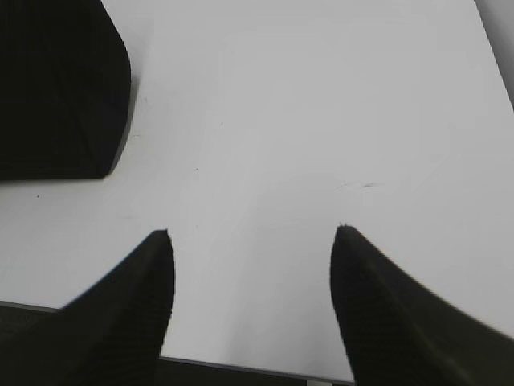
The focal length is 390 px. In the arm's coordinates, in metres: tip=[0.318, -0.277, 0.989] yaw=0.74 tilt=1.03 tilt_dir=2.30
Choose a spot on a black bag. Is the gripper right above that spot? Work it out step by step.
Black bag: at (56, 89)
Where the gripper would land: (246, 375)
Error right in the image ≈ -0.155 m
Error up in the image ≈ 0.198 m
Image right, in the arm's axes = (cos(yaw), sin(yaw)) = (cos(0.74), sin(0.74)) = (0.738, 0.674)
Image up, in the arm's axes = (-sin(yaw), cos(yaw)) = (-0.674, 0.738)
Move = error right * image right + error up * image up = -0.155 * (0.738, 0.674) + 0.198 * (-0.674, 0.738) = (-0.248, 0.042) m
Target = tip + move = (0.318, -0.277) + (-0.248, 0.042) = (0.070, -0.235) m
Distance to move = sqrt((-0.248)^2 + 0.042^2) = 0.252 m
Lined up (within 0.02 m)? 0.252 >= 0.02, so no
